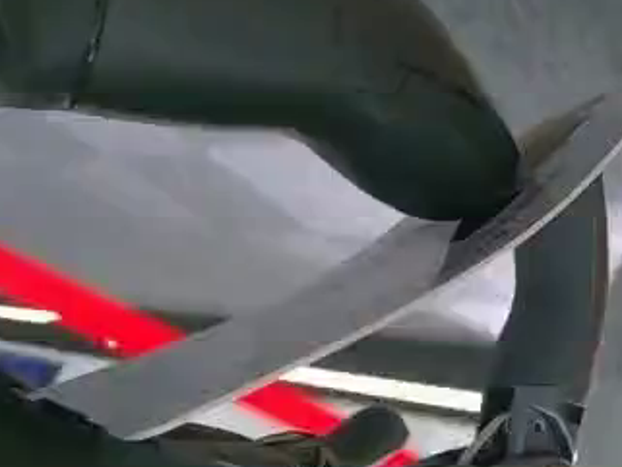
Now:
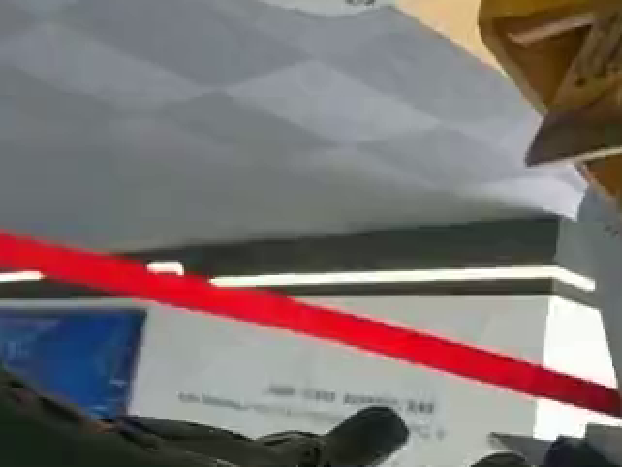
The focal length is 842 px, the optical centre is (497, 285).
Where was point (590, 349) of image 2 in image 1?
out of view
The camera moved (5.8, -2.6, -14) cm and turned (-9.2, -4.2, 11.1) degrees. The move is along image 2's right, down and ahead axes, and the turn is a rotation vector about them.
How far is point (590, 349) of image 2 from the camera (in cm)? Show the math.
Match in image 1: out of view, so can't triangulate
Depth by eye ≈ 303.6 cm
